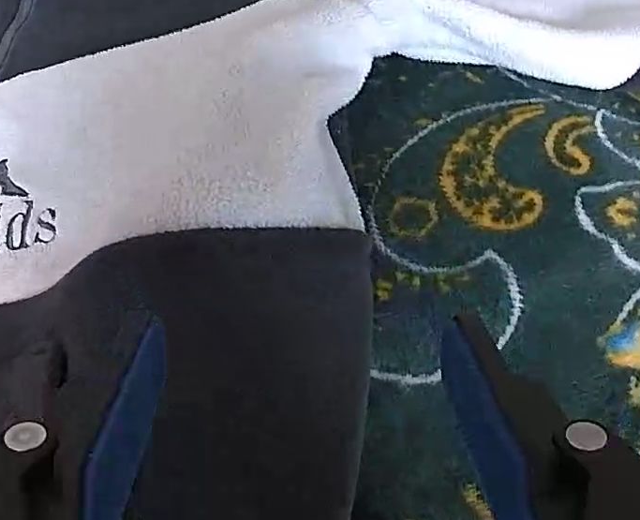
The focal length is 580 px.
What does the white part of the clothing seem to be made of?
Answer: It seems to be made of a soft, fuzzy fabric like fleece.
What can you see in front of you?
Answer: A dark grey and white garment, a patterned green fabric, and two gripper fingers.
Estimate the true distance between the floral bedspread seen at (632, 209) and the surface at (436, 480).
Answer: 11.9 cm.
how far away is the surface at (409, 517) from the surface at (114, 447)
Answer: 10.7 cm.
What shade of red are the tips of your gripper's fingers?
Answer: They're blue, not red.
